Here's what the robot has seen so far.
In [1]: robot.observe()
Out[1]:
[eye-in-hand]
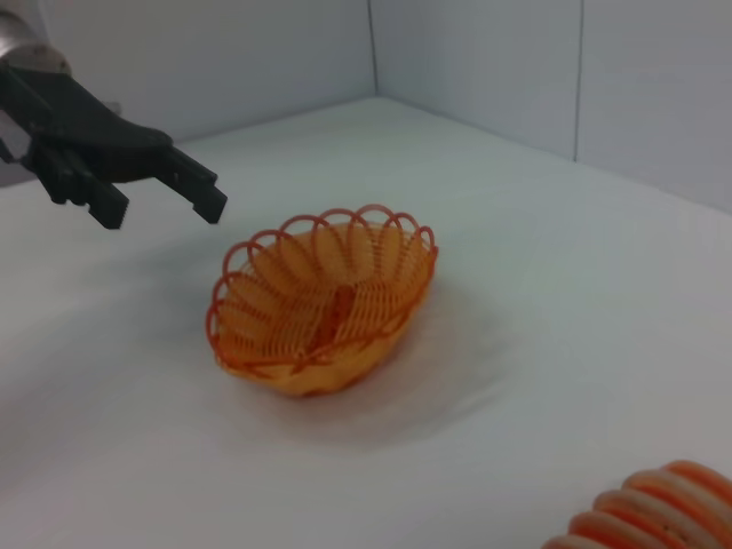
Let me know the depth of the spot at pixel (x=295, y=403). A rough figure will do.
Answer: 39 cm
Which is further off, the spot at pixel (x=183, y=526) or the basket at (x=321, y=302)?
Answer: The basket at (x=321, y=302)
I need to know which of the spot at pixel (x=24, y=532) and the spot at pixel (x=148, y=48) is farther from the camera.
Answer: The spot at pixel (x=148, y=48)
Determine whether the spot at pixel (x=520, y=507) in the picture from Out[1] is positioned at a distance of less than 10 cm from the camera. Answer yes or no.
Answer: No
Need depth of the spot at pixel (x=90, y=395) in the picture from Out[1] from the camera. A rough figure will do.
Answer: 42 cm
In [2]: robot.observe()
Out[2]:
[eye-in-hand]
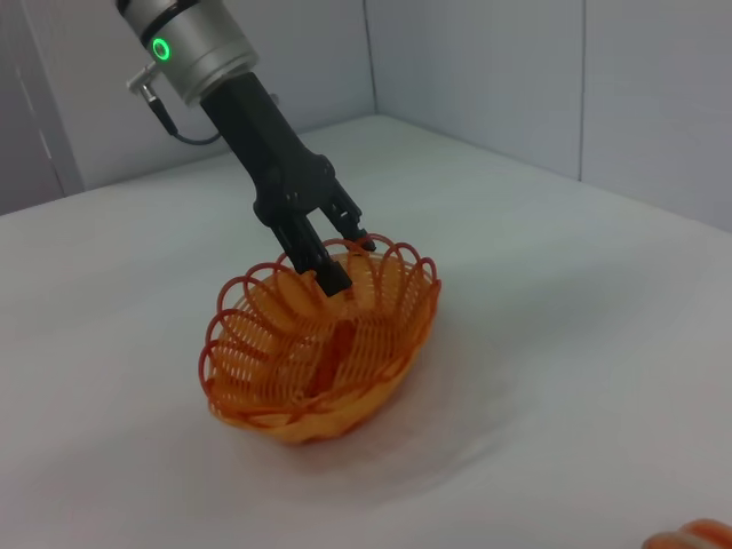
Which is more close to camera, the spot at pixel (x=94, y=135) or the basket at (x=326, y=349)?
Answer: The basket at (x=326, y=349)
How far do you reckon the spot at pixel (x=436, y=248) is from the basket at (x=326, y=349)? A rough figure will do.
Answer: 17 cm
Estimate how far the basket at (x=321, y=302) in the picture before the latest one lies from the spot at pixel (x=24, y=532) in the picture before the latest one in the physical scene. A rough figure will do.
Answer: 22 cm
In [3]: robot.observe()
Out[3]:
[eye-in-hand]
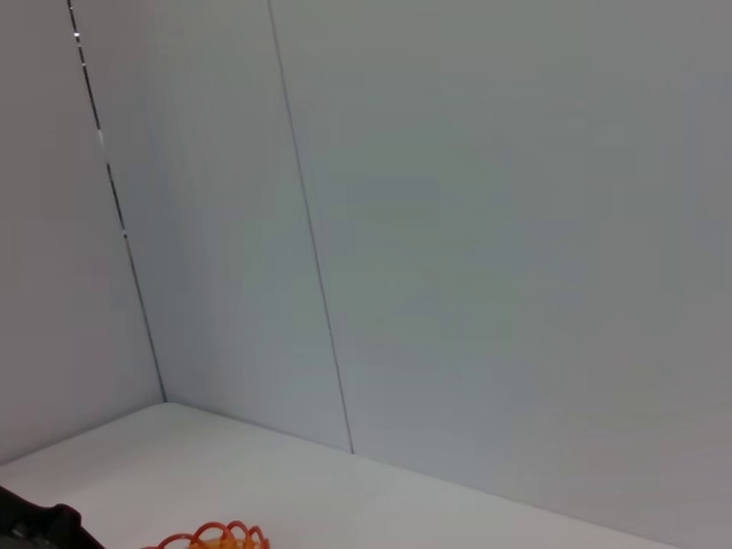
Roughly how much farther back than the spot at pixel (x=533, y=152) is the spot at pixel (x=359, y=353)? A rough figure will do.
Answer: 18 cm
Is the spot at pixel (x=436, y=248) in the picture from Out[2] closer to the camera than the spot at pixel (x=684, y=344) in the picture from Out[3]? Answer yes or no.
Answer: No
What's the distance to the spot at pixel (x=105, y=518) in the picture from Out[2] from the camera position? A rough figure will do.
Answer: 35 cm
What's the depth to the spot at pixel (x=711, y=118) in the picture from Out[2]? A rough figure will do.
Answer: 50 cm
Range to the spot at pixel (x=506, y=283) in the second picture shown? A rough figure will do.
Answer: 50 cm
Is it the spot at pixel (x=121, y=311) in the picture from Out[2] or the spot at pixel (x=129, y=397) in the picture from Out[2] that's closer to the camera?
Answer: The spot at pixel (x=129, y=397) in the picture from Out[2]
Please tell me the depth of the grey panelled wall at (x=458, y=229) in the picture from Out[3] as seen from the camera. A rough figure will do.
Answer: 53 cm
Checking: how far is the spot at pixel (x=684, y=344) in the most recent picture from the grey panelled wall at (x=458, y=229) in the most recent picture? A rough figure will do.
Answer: 18 cm
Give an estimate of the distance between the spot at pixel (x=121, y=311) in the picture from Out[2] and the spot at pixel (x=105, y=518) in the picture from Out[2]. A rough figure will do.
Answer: 23 cm
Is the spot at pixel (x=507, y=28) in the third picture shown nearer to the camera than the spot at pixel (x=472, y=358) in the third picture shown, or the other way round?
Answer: The spot at pixel (x=507, y=28) in the third picture shown
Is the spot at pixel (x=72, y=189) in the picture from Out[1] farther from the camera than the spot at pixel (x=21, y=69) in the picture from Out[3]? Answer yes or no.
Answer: No
